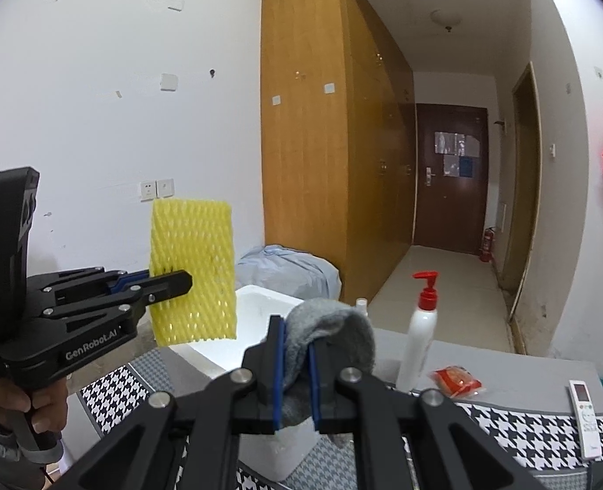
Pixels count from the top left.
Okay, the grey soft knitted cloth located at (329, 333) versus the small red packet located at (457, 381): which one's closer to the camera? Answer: The grey soft knitted cloth.
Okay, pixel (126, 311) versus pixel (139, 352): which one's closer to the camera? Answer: Pixel (126, 311).
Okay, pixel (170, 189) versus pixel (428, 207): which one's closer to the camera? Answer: Pixel (170, 189).
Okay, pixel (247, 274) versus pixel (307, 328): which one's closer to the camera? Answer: Pixel (307, 328).
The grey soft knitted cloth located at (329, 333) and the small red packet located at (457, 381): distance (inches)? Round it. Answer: 15 inches.
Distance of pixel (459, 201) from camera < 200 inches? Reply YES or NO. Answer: YES.
